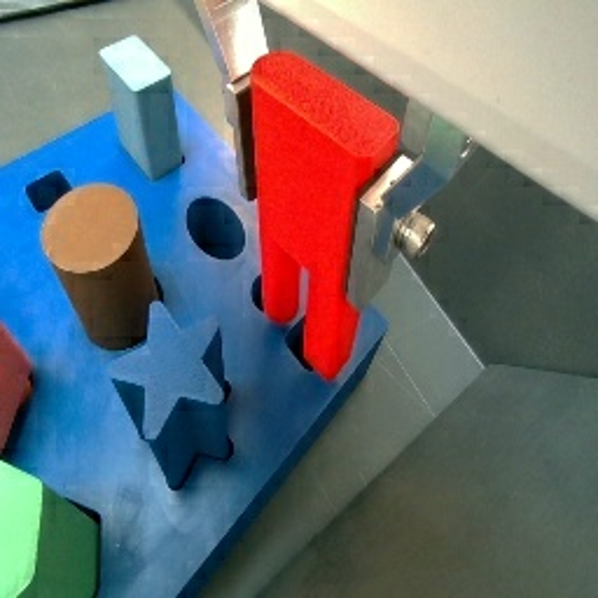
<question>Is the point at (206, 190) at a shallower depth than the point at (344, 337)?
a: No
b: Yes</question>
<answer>a</answer>
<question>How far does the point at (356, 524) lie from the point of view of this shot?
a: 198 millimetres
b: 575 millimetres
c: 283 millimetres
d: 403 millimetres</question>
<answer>a</answer>
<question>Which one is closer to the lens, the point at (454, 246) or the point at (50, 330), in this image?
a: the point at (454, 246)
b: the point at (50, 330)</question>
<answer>b</answer>
